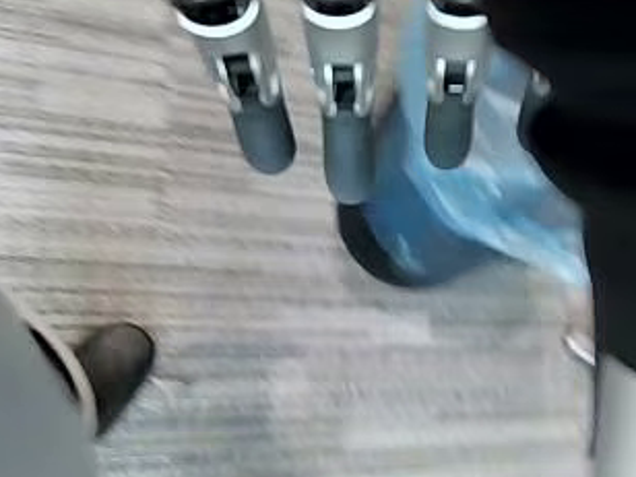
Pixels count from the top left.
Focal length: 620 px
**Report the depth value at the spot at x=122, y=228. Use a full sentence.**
From the lens, the spot at x=122, y=228 is about 0.616m away.

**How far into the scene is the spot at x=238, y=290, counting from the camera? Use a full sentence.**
In camera coordinates, the spot at x=238, y=290 has a depth of 0.631m.

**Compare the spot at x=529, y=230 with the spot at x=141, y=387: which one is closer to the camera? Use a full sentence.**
Measured from the camera, the closer of the spot at x=529, y=230 and the spot at x=141, y=387 is the spot at x=529, y=230.

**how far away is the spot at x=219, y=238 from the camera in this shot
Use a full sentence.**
The camera's distance to the spot at x=219, y=238 comes out to 0.639m.

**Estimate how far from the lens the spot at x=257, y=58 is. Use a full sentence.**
The photo places the spot at x=257, y=58 at a depth of 0.139m.

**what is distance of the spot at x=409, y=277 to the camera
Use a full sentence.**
In camera coordinates, the spot at x=409, y=277 has a depth of 0.649m.

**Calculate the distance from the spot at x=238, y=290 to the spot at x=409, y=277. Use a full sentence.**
The actual distance between the spot at x=238, y=290 and the spot at x=409, y=277 is close to 0.175m.

